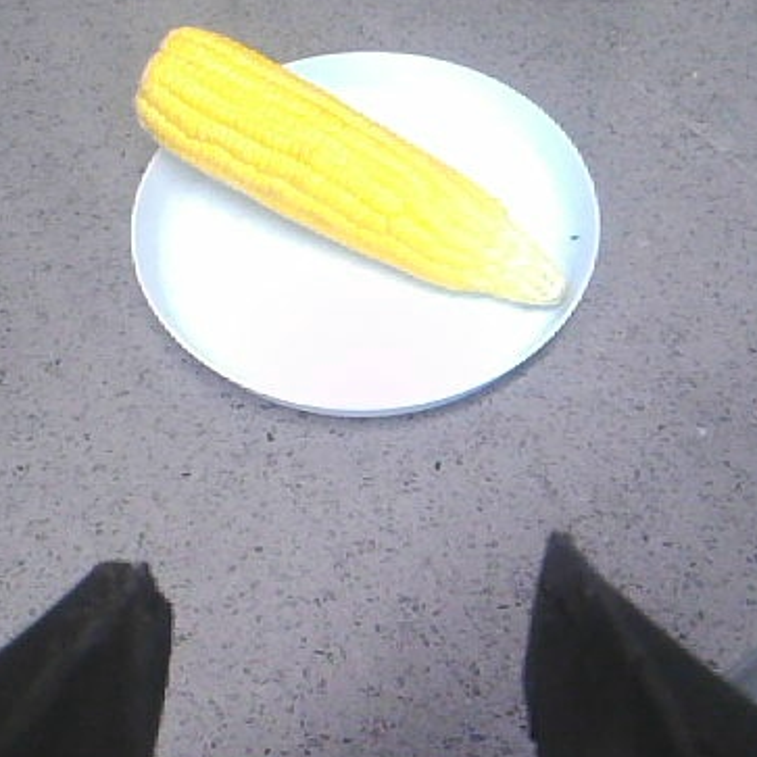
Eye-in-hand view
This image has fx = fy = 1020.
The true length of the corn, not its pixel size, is 7.1in.
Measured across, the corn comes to 1.8in.
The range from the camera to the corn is 15.1in.
